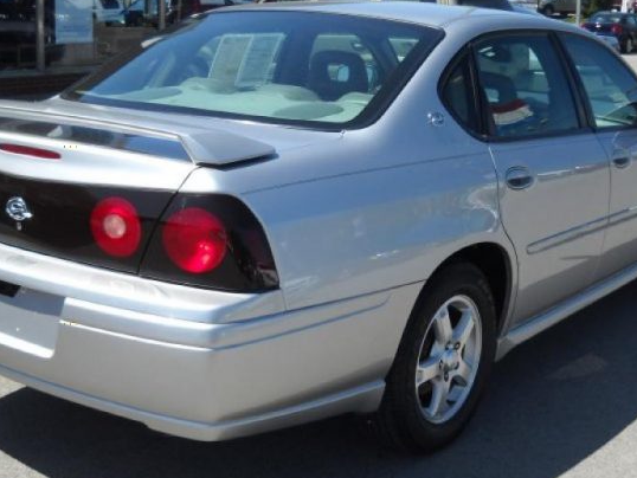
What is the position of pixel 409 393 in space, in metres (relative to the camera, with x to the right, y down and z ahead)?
(0.32, 0.55, 3.83)

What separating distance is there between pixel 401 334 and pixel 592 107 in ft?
6.60

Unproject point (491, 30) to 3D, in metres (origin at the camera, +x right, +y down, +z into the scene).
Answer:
(0.72, -0.87, 4.49)

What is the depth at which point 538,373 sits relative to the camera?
5.09 meters

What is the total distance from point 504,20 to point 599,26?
33971 millimetres

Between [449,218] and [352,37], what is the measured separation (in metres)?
0.90

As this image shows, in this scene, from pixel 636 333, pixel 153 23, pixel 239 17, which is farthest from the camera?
pixel 153 23

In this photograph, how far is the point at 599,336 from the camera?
5655 mm

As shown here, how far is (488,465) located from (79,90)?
2.27m

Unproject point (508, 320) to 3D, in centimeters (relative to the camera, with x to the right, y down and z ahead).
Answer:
(78, 33, 444)

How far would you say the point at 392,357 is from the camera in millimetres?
3682

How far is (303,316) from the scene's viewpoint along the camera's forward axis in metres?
3.28

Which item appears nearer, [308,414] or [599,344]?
[308,414]

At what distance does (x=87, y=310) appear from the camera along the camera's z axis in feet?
10.6

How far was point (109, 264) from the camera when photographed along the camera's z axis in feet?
10.9

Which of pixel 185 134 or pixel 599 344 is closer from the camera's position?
pixel 185 134

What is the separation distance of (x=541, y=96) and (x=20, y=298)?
2.48 m

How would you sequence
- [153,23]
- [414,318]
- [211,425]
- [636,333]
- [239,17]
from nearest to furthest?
1. [211,425]
2. [414,318]
3. [239,17]
4. [636,333]
5. [153,23]

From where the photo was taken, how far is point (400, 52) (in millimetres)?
4176

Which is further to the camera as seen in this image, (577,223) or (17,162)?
(577,223)

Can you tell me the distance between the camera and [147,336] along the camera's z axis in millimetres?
3135

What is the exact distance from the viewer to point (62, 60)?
16.6m

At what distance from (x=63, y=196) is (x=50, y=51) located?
44.9 feet
